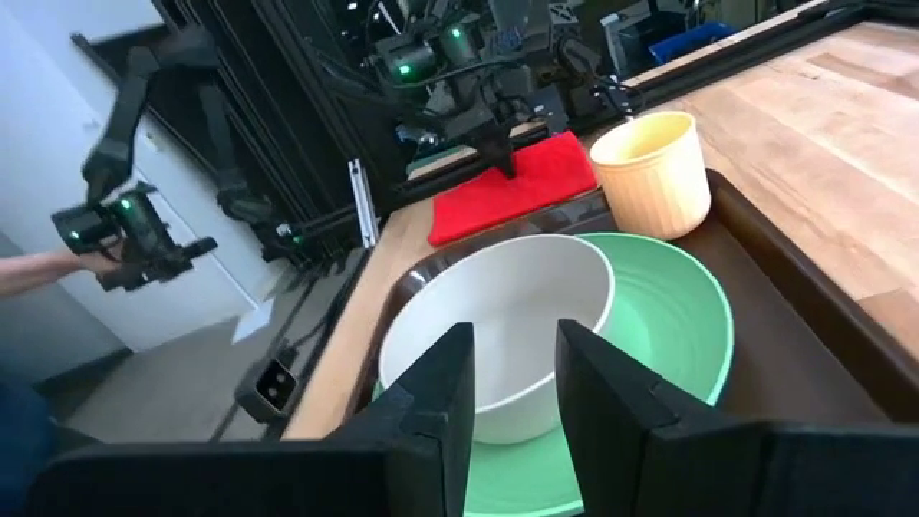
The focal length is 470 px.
- Would a small pan to the right move the green plate at (671, 323) closer to the edge of the picture?
= no
- Would rotating the camera to the right push the green plate at (671, 323) further from the centre of view?
= no
